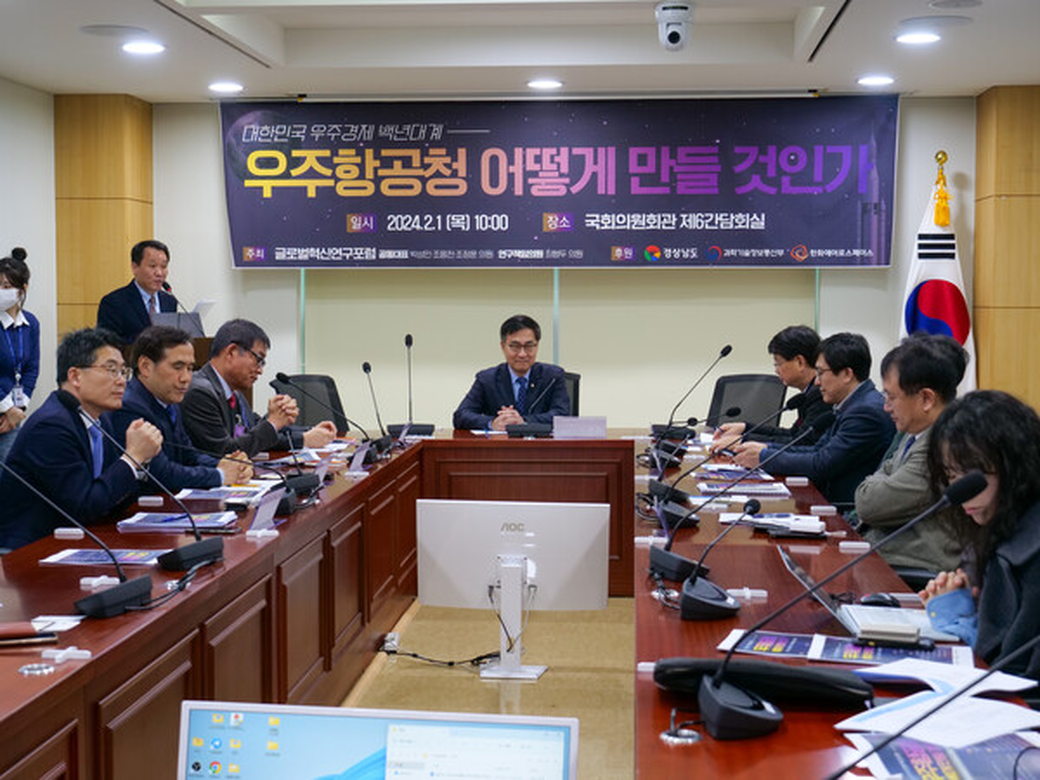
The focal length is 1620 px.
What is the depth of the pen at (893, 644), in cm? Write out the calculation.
Opposite edges: (852, 643), (935, 646)
Real size across the line of sight ≈ 14.6 cm
Size in pixels = √((935 − 852)² + (646 − 643)²) = 83 px
Depth = focal length × real size / size in pixels = 1620 × 14.6 / 83 = 285.0 cm
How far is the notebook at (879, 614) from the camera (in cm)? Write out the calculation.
Opposite edges: (778, 548), (957, 640)
Real size across the line of sight ≈ 38.6 cm
Size in pixels = √((957 − 778)² + (640 − 548)²) = 201 px
Depth = focal length × real size / size in pixels = 1620 × 38.6 / 201 = 311.1 cm
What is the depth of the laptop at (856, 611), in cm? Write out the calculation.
Opposite edges: (778, 548), (957, 640)
Real size across the line of sight ≈ 38.6 cm
Size in pixels = √((957 − 778)² + (640 − 548)²) = 201 px
Depth = focal length × real size / size in pixels = 1620 × 38.6 / 201 = 311.1 cm
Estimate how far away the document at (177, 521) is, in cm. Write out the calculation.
Opposite edges: (118, 523), (236, 521)
Real size across the line of sight ≈ 33.3 cm
Size in pixels = √((236 − 118)² + (523 − 521)²) = 118 px
Depth = focal length × real size / size in pixels = 1620 × 33.3 / 118 = 457.2 cm
